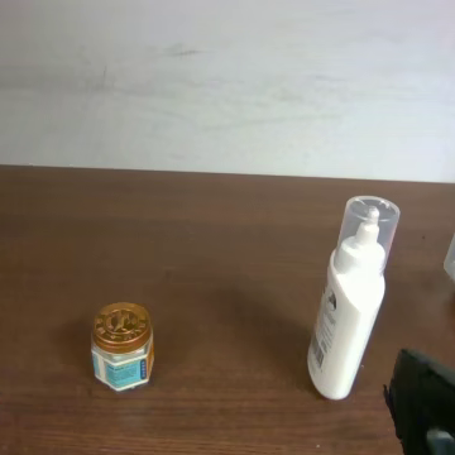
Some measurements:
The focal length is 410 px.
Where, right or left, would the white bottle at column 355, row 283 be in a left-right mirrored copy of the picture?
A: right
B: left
B: left
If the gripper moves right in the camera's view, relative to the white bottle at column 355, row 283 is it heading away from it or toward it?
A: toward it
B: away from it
A: toward it
